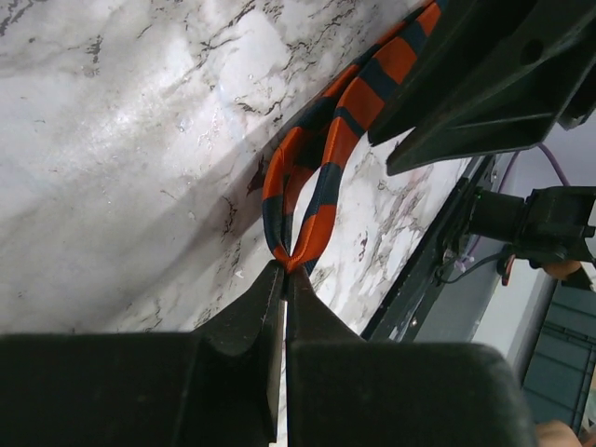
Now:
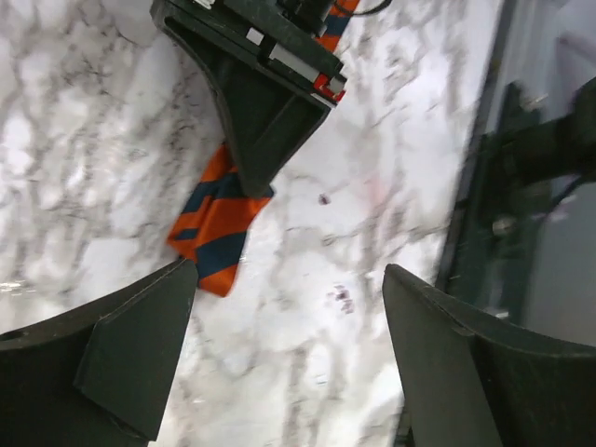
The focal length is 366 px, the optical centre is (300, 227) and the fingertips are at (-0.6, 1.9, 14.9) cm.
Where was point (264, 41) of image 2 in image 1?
out of view
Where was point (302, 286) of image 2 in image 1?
[352, 212]
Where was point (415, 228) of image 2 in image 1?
[416, 219]
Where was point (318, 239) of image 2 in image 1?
[378, 179]
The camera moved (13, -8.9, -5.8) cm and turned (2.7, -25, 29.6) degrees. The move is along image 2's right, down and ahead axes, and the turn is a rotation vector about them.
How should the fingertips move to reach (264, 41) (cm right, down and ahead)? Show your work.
Same point in image 1: out of view, so can't triangulate
Depth ≈ 17.7 cm
Right of the camera = (x - centre x) · depth / focal length = (264 - 300) · 17.7 / 366 = -1.7 cm
Down from the camera = (y - centre y) · depth / focal length = (41 - 227) · 17.7 / 366 = -9.0 cm
From the fingertips = (right, down, depth) - fingertips = (-1.7, -9.0, 17.7) - (-0.6, 1.9, 14.9) = (-1.1, -10.9, 2.8) cm
Between the fingers? no
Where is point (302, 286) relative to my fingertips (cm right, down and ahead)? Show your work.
Same point in image 1: (352, 212)
Lens distortion: small
Corrected for the turn = (352, 212) rotated by (-2.7, 25, -29.6) degrees = (516, 155)
Disparity in x = 516 - 302 = 214 px
Pixels from centre = 516 - 300 = 216 px
Depth = (focal length · move right - pixels from centre · move ahead) / disparity = (366 · 13 - 216 · (-5.8)) / 214 = (4758 - (-1252.8)) / 214 = 6010.8 / 214 = 28.1 cm
Right of the camera = (x - centre x) · depth / focal length = (302 - 300) · 28.1 / 366 = 0.2 cm
Down from the camera = (y - centre y) · depth / focal length = (286 - 227) · 28.1 / 366 = 4.5 cm
From the fingertips = (right, down, depth) - fingertips = (0.2, 4.5, 28.1) - (-0.6, 1.9, 14.9) = (0.8, 2.6, 13.2) cm
Between the fingers? no
